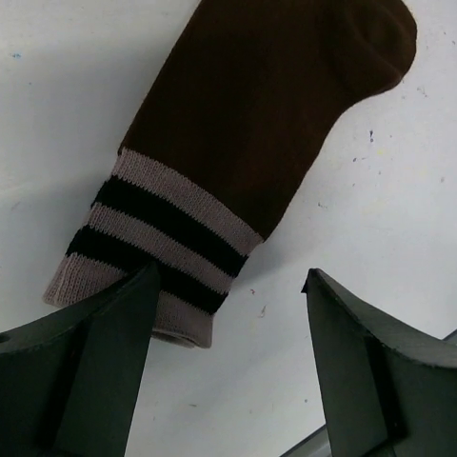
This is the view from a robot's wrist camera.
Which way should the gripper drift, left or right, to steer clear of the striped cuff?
Right.
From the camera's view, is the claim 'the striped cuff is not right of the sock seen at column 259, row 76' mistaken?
No.
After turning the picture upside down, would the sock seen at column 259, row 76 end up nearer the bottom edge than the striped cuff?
Yes.
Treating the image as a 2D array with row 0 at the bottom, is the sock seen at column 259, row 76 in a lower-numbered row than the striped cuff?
No.
